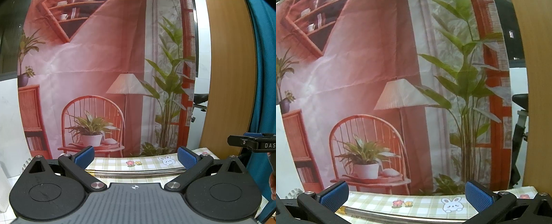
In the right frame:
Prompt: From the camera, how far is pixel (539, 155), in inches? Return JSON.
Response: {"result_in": 20.0}

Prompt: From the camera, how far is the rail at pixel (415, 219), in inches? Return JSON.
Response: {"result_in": 18.2}

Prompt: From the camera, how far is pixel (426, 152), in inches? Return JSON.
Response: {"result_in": 31.3}

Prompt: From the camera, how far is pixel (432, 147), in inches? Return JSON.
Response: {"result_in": 31.0}

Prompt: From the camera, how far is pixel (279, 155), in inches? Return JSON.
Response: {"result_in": 46.5}

